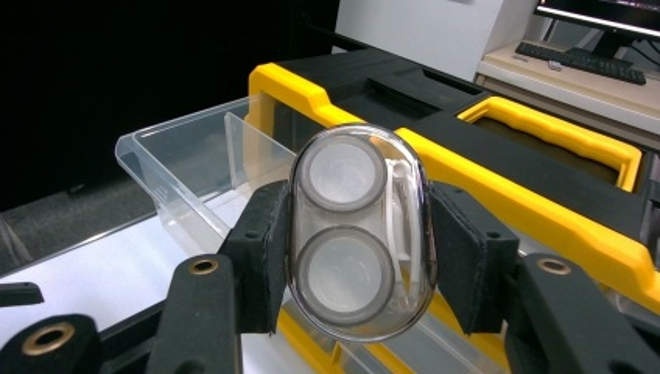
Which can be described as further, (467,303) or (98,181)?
(98,181)

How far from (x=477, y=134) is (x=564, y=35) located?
6.418 ft

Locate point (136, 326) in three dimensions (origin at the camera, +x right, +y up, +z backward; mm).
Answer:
(-37, -26, -64)

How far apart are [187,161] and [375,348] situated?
220 mm

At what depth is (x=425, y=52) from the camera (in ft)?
4.317

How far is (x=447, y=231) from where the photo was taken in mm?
87

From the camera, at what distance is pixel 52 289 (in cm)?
42.1

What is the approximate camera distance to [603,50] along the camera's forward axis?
4.414 ft

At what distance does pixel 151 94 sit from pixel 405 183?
1.455 metres

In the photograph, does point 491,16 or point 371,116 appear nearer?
point 371,116

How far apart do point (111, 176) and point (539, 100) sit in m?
1.646

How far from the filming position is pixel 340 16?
1.501 m

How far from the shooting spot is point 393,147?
106 millimetres

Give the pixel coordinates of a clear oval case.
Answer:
(358,229)

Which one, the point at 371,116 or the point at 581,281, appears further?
the point at 371,116

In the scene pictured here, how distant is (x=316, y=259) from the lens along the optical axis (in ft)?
0.302

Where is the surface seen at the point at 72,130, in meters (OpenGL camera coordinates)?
(-0.899, 0.198, -1.174)

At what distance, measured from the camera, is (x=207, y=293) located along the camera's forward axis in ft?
0.199
